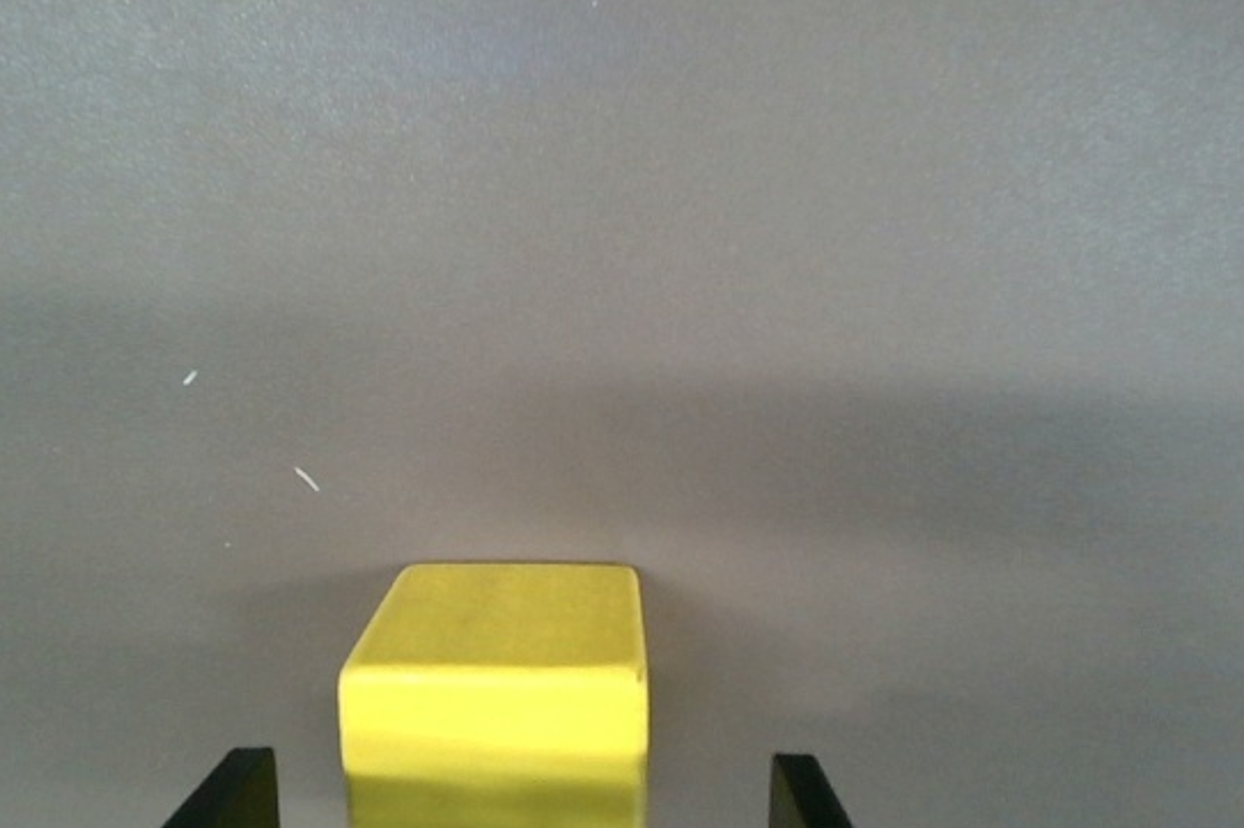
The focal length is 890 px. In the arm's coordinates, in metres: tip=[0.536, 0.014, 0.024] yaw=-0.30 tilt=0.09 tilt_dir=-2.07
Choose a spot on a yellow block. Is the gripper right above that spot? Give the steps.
Yellow block: at (496, 760)
Where the gripper would land: (532, 780)
Gap right in the picture ≈ -0.004 m
Gap up in the picture ≈ 0.016 m
Picture right, in the arm's axes = (cos(yaw), sin(yaw)) = (cos(-0.30), sin(-0.30)) = (0.955, -0.296)
Picture up, in the arm's axes = (-sin(yaw), cos(yaw)) = (0.296, 0.955)
Move = gap right * picture right + gap up * picture up = -0.004 * (0.955, -0.296) + 0.016 * (0.296, 0.955) = (0.001, 0.016) m
Goal = tip + move = (0.536, 0.014) + (0.001, 0.016) = (0.537, 0.030) m
Distance to move = sqrt(0.001^2 + 0.016^2) = 0.016 m
Lined up (within 0.02 m)? 0.016 < 0.02, so yes
